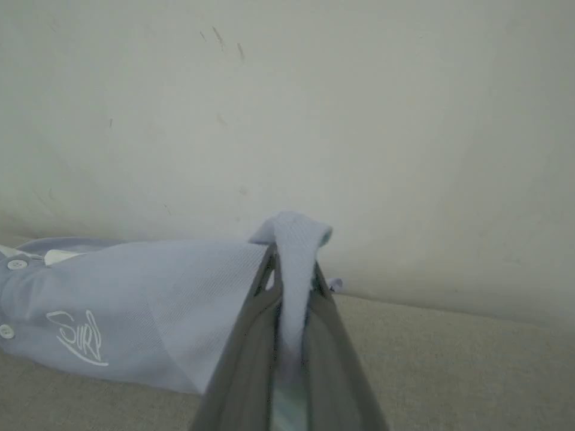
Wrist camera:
distance from camera to the surface at <99, 94>? Report lengths in meters. No need to be exact. Answer: 0.31m.
I want to know how far the surface at <423, 187> is from the camera. Report lengths in meters. No need to be exact. Answer: 0.30m.
the depth at the surface at <334, 39>? Report lengths in meters. No need to be exact. Answer: 0.23m.
